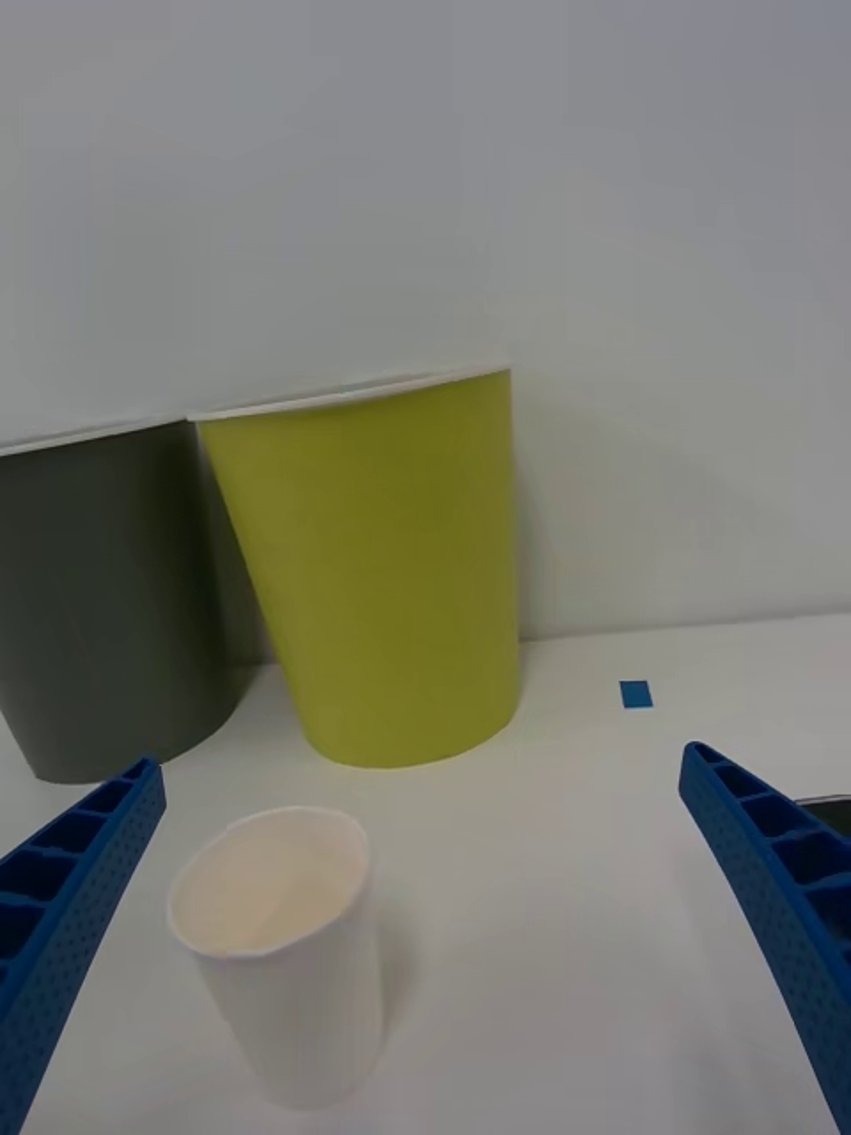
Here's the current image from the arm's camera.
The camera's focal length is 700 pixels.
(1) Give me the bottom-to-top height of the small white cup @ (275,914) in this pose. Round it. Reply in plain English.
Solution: As it sits, the small white cup @ (275,914) is 8 cm tall.
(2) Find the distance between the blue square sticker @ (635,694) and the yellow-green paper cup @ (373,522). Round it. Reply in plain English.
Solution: A string stretched from the blue square sticker @ (635,694) to the yellow-green paper cup @ (373,522) would measure 23 cm.
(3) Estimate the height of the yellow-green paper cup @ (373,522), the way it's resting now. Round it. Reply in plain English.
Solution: As it sits, the yellow-green paper cup @ (373,522) is 23 cm tall.
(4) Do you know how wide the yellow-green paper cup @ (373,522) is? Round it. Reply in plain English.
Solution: To fit around the yellow-green paper cup @ (373,522), the fingers should spread 16 cm.
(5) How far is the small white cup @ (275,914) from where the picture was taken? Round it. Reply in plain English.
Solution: The small white cup @ (275,914) appears at a camera distance of 27 cm.
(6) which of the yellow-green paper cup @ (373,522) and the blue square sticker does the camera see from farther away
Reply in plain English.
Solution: Between the yellow-green paper cup @ (373,522) and the blue square sticker, the object deeper in the scene is the blue square sticker.
